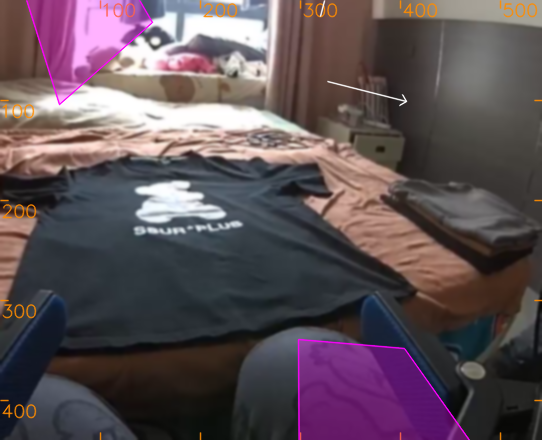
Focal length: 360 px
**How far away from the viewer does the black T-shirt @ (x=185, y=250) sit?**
about 54.6 cm

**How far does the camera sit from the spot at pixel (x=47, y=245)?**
about 48.9 cm

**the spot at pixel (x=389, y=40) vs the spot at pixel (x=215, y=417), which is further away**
the spot at pixel (x=389, y=40)

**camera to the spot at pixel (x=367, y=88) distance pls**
about 203.7 cm

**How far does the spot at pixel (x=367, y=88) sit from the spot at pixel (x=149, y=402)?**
about 209.2 cm

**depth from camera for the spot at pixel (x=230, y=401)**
about 39.5 cm

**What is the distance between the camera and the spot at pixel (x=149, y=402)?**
about 35.1 cm

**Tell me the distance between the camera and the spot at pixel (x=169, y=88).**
about 186.3 cm

